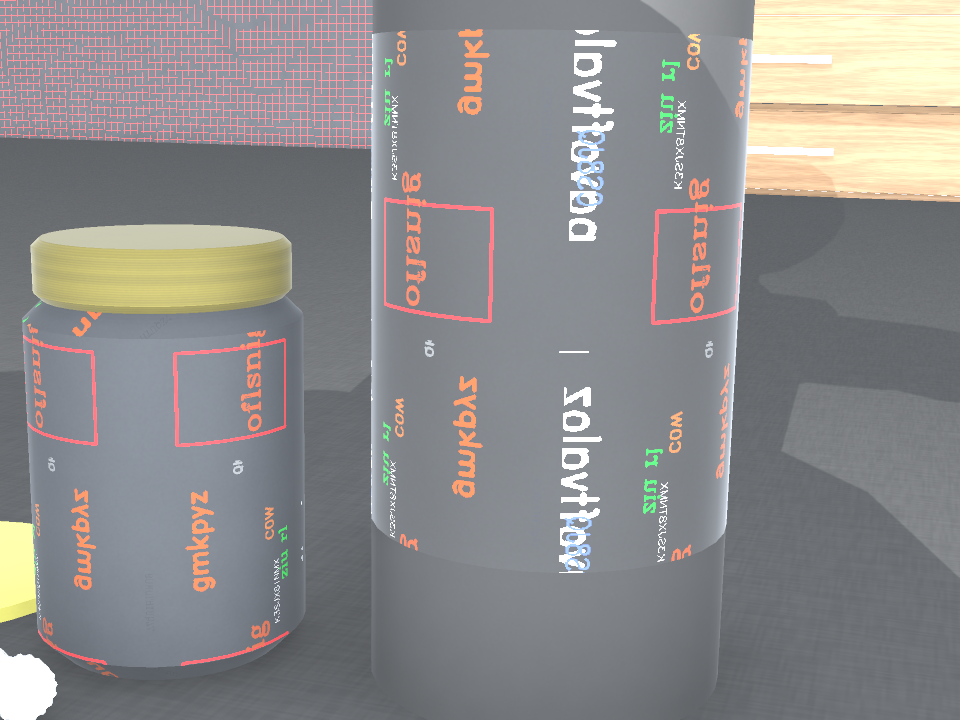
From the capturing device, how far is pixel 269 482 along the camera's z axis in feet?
1.076

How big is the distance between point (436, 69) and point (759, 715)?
6.54 inches

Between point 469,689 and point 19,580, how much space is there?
0.152 m

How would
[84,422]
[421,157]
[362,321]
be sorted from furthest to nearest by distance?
[362,321], [84,422], [421,157]

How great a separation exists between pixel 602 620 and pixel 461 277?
82mm

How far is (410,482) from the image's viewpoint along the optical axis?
0.303m

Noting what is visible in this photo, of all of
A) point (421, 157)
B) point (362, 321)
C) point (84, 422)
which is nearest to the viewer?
point (421, 157)

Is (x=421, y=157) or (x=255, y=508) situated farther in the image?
(x=255, y=508)

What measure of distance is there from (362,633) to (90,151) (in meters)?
2.903

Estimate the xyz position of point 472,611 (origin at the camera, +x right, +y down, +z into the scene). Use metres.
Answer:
(-0.002, 0.056, 0.298)

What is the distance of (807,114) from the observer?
6.579 feet

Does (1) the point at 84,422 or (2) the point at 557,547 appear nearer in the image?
(2) the point at 557,547

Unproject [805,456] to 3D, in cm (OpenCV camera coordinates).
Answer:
(13.2, 3.9, 54.5)

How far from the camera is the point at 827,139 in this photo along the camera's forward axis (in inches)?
78.84

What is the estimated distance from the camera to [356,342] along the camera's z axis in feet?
2.550

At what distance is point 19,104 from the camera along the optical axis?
379.6cm

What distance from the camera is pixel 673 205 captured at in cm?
28.3

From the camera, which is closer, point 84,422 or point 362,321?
point 84,422

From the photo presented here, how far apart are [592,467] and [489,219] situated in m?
0.057

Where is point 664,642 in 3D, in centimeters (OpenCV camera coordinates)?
(4.2, 6.4, 30.4)

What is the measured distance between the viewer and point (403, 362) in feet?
0.985

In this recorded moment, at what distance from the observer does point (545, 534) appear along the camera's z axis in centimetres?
29.0

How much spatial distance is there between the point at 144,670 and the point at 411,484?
0.271ft
